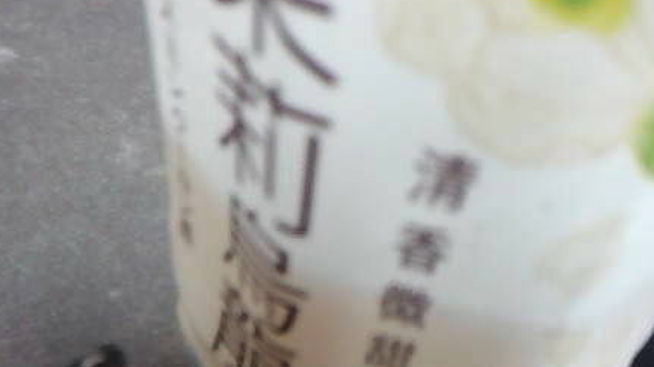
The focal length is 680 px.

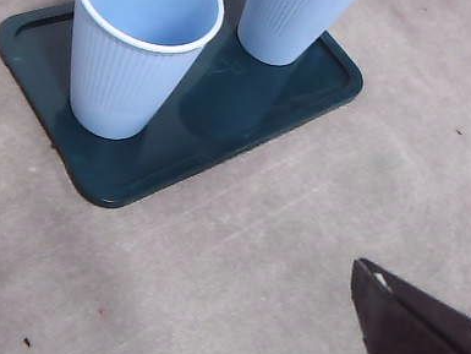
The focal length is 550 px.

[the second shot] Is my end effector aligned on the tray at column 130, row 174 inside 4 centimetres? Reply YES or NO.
NO

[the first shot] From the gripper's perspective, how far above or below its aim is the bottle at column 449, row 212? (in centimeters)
5.2 centimetres up

